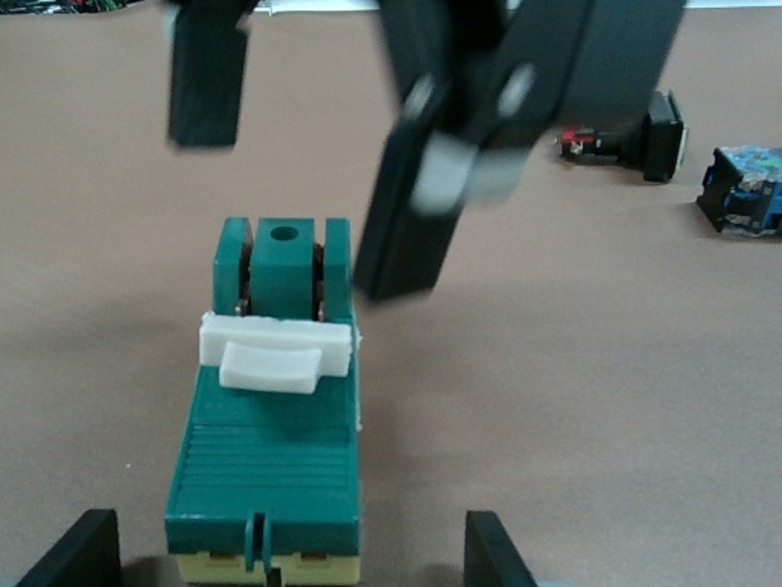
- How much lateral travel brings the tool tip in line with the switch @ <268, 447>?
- 0.4 centimetres left.
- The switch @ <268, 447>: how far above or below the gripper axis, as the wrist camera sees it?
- 3.5 centimetres up.
